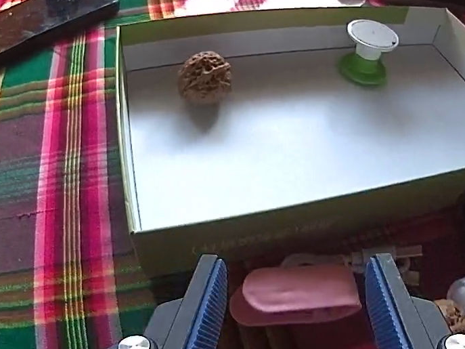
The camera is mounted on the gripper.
Which is closer to where the photo was taken from, the black smartphone at (32, 24) or the brown wrinkled walnut at (206, 72)?
brown wrinkled walnut
how wide the brown wrinkled walnut at (206, 72) is, in inches? Leave out the unit.
1.2
